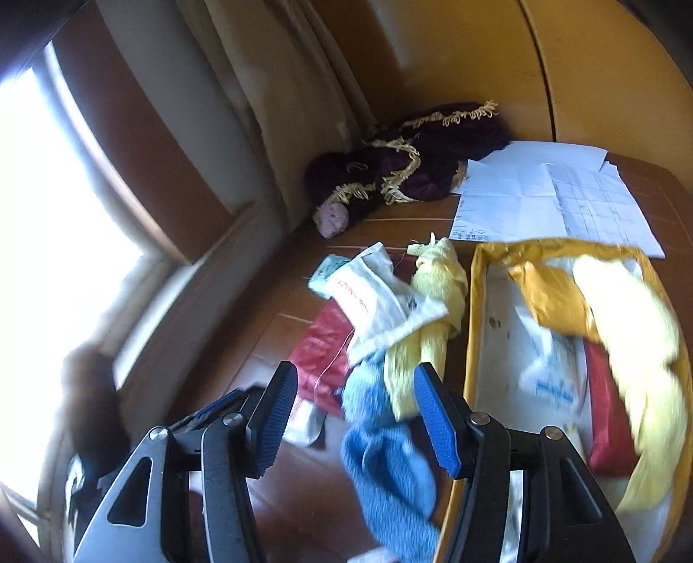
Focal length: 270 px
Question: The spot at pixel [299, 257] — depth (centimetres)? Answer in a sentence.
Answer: The spot at pixel [299, 257] appears at a camera distance of 40.6 cm.

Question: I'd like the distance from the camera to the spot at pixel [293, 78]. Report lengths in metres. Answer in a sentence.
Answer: The spot at pixel [293, 78] appears at a camera distance of 0.323 m.

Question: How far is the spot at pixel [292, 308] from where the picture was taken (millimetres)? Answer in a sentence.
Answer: The camera is separated from the spot at pixel [292, 308] by 333 mm.

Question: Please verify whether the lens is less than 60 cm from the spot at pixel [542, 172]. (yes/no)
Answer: Yes.

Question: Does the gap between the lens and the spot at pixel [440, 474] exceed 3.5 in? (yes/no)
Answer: Yes.

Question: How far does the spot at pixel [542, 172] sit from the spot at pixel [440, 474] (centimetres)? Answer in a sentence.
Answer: A string stretched from the spot at pixel [440, 474] to the spot at pixel [542, 172] would measure 42.2 cm.

